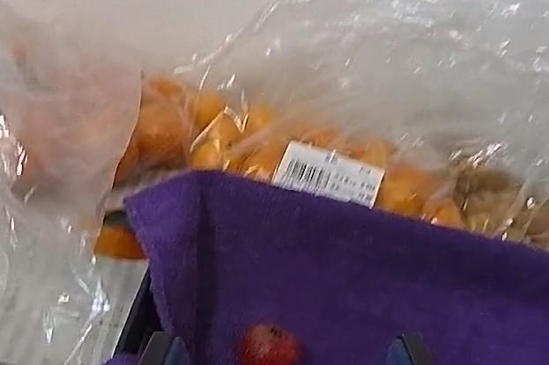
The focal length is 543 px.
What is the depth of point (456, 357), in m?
0.239
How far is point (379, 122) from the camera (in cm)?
33.1
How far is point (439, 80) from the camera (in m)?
0.336
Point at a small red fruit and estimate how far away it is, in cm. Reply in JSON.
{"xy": [267, 353], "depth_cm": 19.7}
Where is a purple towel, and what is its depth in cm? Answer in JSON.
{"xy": [470, 301], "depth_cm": 26.9}
